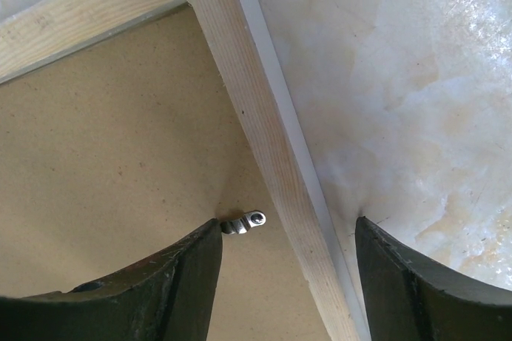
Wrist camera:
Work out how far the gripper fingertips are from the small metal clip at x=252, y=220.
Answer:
1.7cm
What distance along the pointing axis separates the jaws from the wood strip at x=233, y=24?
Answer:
2.3cm
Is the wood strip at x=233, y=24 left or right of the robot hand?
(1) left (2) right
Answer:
1
